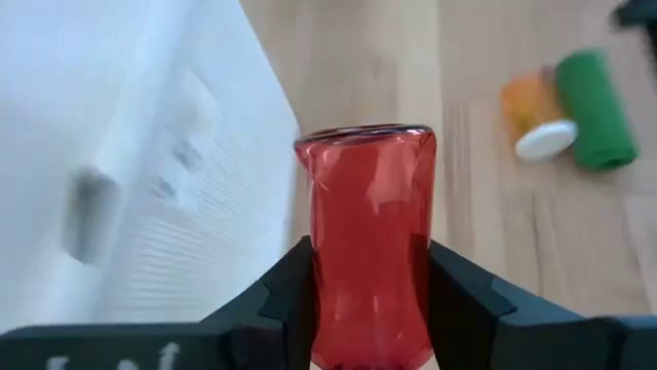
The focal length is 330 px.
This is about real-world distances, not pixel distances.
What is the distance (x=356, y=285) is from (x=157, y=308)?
130 millimetres

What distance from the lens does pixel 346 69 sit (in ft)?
1.339

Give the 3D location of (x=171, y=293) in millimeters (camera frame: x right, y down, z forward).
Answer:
(-84, 55, 174)

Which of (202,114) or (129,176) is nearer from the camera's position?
(129,176)

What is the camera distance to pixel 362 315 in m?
0.081

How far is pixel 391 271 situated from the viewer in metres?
0.081

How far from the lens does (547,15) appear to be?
0.357m

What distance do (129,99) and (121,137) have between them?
0.018 metres

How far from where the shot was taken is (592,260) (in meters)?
0.265

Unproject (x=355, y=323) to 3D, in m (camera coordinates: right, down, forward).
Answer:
(0.006, 0.033, 0.081)

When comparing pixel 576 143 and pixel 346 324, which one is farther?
pixel 576 143

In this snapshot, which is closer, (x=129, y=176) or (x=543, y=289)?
(x=129, y=176)

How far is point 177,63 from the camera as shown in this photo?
17.8 cm

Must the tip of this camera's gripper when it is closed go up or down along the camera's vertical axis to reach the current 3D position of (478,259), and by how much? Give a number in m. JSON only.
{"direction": "down", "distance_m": 0.043}

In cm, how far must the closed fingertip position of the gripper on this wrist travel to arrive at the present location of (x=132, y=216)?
10.7

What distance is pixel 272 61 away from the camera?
1.473ft

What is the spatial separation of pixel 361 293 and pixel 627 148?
29.8 cm

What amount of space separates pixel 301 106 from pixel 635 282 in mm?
356

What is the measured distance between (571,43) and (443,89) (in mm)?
133

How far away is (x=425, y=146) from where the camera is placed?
0.272ft

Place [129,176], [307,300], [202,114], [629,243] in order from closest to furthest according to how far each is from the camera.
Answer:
[307,300] < [129,176] < [202,114] < [629,243]

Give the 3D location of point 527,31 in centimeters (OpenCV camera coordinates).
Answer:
(21.3, -17.0, 35.7)

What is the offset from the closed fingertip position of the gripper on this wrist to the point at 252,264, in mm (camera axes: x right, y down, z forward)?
(-73, 42, 154)

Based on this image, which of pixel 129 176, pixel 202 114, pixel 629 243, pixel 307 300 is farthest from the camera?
pixel 629 243

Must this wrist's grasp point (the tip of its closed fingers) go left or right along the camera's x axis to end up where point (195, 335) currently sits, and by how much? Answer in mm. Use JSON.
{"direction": "left", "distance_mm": 25}

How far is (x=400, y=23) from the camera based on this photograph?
1.348ft
